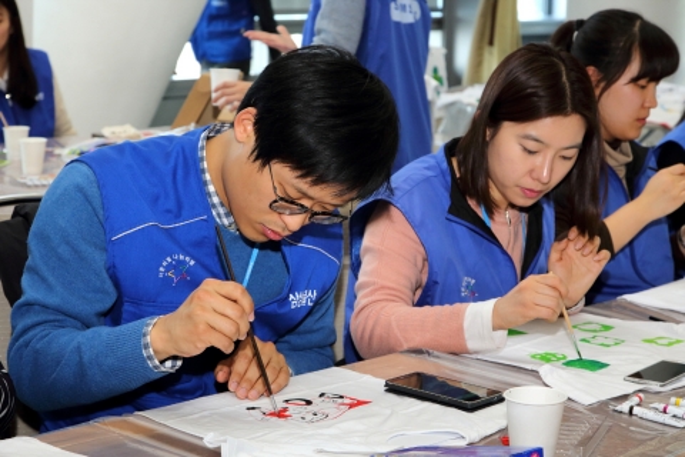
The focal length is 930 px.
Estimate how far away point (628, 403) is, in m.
1.376
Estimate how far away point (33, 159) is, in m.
2.980
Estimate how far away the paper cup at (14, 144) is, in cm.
328.5
